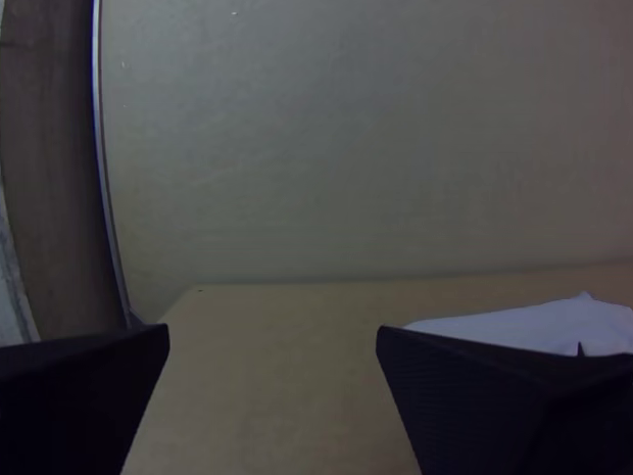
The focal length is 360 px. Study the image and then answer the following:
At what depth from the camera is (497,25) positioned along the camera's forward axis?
0.48m

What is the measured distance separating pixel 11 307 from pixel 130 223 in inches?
10.73

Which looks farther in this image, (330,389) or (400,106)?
(400,106)

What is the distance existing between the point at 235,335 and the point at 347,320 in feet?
0.43

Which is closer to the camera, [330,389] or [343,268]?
[330,389]

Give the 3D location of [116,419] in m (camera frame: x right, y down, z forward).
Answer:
(-0.045, 0.042, 0.064)

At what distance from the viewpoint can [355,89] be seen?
523 mm

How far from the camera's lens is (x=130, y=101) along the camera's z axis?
1.744ft

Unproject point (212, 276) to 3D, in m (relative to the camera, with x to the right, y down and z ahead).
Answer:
(-0.182, 0.069, 0.603)

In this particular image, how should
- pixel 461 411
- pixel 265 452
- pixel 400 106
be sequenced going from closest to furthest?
pixel 461 411, pixel 265 452, pixel 400 106

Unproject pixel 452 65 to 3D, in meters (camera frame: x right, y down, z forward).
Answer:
(0.233, -0.282, 0.506)

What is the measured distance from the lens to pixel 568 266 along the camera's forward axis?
544mm

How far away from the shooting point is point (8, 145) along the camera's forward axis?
1.197 feet

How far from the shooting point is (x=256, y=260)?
59.3cm

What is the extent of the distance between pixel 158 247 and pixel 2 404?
611 mm

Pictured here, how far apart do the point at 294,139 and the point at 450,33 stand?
1.085ft

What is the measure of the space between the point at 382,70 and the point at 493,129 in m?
0.21

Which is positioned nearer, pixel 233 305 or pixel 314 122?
pixel 233 305

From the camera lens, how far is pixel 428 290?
48.8 cm

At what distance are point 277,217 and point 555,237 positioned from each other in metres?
0.52

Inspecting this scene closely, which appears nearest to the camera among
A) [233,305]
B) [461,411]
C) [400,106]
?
[461,411]

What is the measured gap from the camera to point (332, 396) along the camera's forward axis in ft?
0.90

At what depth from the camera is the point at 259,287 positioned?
52.4 cm
